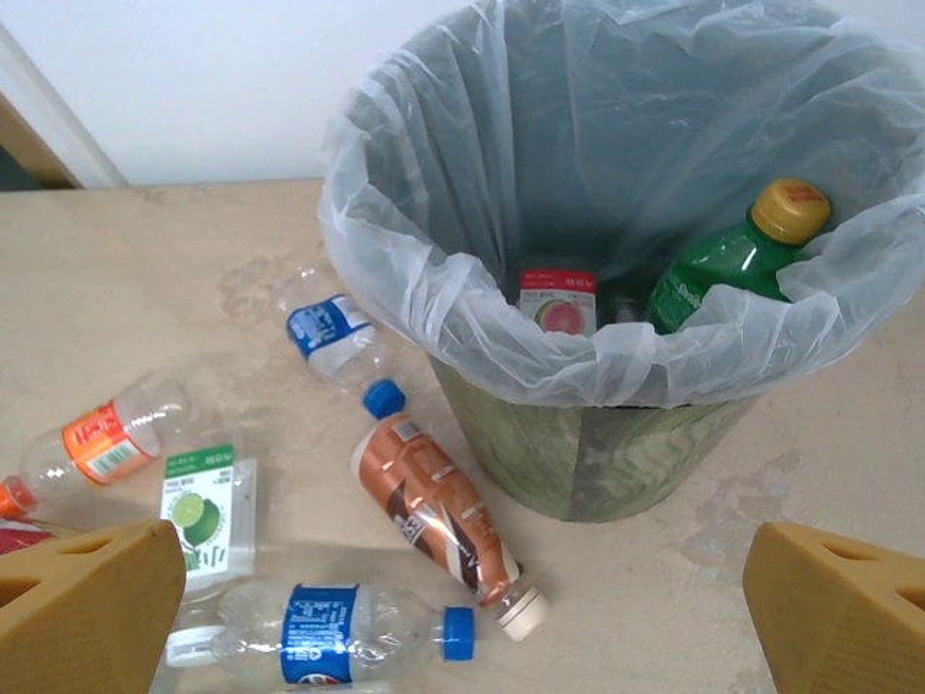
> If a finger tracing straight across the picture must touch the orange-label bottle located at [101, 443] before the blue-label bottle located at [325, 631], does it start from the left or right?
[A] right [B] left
B
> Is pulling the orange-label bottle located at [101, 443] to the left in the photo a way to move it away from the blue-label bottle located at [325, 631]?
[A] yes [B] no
A
